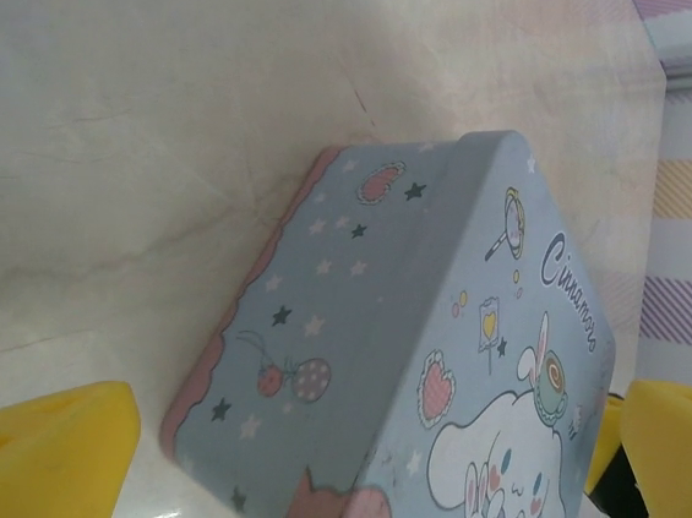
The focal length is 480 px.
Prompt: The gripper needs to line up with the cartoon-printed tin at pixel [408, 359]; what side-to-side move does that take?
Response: Right: 0.007 metres.

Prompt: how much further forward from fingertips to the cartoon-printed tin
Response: 0.017 metres.

